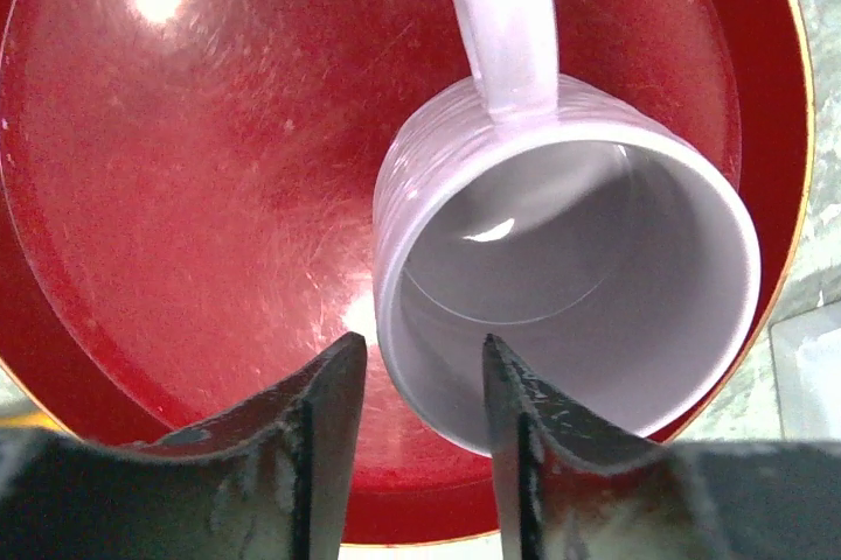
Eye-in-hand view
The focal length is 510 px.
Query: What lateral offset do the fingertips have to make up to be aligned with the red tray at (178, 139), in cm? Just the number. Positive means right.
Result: -9.0
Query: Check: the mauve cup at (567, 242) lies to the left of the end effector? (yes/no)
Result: no
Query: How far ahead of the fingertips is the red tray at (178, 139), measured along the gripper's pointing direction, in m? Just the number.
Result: 0.071
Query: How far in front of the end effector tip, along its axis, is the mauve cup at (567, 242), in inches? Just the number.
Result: 1.9
